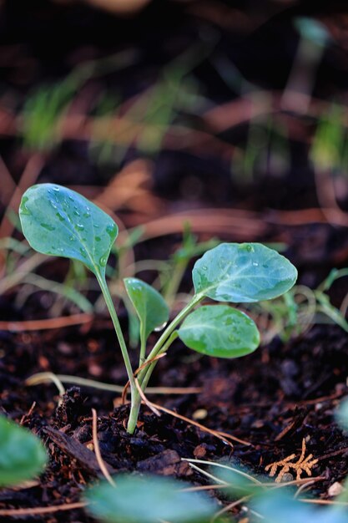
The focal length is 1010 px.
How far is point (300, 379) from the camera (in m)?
0.467
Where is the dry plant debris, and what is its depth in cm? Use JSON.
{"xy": [290, 464], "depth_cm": 37.8}
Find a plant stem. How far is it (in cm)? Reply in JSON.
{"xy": [118, 334], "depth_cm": 36.3}
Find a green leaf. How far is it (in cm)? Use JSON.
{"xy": [243, 273], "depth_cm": 36.3}
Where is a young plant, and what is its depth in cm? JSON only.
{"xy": [212, 281], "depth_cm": 36.6}
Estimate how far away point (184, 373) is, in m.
0.495
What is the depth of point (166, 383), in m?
0.483
